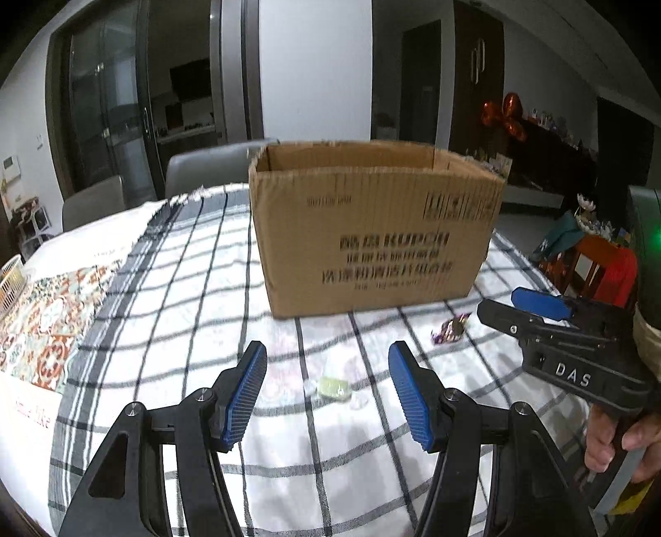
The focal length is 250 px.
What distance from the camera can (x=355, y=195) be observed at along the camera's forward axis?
0.591ft

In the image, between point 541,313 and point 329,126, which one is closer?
point 541,313

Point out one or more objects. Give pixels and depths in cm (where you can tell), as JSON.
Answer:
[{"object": "pale green wrapped candy", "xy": [333, 388], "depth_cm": 19.5}, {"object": "patterned mat", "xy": [46, 313]}, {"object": "white basket", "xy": [10, 281]}, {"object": "checked tablecloth", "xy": [186, 289], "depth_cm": 30.0}, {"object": "open brown cardboard box", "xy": [372, 222], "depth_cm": 19.7}]

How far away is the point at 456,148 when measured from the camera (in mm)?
2065

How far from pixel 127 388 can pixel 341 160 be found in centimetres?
36.1

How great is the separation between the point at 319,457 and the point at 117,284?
391 mm

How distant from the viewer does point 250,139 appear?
1.19 meters

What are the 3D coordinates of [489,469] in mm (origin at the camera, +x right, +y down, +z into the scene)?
(130, 152, 129)

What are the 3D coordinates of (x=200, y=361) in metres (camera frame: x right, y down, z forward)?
(-0.125, 0.079, 0.220)

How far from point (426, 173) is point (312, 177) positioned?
88 millimetres

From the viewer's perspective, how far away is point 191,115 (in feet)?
8.46

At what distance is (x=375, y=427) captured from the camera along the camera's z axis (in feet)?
0.57

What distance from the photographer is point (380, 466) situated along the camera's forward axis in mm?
149

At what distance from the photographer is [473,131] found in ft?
6.27

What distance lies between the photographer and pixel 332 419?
0.18 meters

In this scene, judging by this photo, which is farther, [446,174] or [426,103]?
[426,103]

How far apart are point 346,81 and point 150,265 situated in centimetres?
130.3
